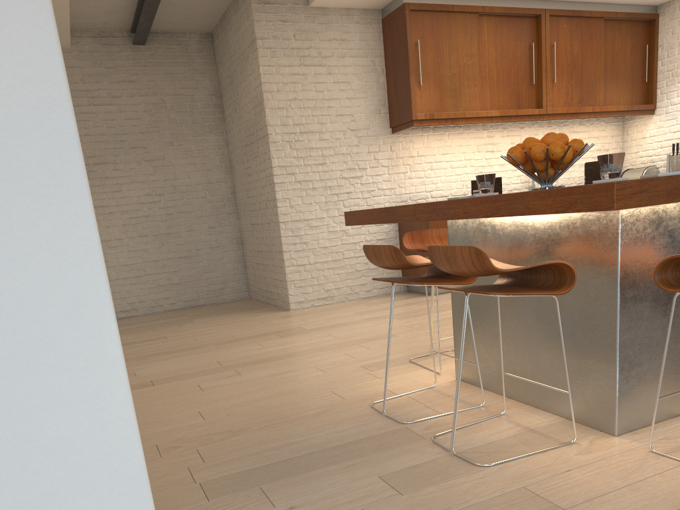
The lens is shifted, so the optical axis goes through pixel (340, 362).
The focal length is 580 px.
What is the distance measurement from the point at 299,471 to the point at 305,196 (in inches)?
163

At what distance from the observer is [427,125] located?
613 cm

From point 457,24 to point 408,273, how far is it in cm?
244

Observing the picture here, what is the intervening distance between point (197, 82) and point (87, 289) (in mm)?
6298

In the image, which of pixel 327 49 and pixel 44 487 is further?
pixel 327 49

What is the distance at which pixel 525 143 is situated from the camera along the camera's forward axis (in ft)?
7.93

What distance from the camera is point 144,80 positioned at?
20.9ft

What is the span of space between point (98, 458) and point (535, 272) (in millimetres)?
1612

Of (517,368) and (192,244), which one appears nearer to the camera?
(517,368)

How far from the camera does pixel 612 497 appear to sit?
69.0 inches

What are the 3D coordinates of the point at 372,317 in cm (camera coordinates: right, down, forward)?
(28, -40, 508)

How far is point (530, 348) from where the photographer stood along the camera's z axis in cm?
250

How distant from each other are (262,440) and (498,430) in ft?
3.25

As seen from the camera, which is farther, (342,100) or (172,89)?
(172,89)

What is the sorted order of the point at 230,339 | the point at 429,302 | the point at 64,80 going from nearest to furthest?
1. the point at 64,80
2. the point at 230,339
3. the point at 429,302

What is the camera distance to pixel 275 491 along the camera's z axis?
2021 millimetres

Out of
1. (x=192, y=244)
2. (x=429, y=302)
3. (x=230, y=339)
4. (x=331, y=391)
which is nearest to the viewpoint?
(x=331, y=391)

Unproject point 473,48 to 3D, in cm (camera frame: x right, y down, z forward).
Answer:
(133, -312, 574)

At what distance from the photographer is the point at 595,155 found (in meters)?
7.17

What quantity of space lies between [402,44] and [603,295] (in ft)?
14.4

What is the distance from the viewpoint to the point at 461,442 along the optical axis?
226 centimetres

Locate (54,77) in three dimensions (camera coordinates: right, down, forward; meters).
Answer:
(-0.54, -0.54, 1.10)

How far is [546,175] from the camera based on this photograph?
7.81ft
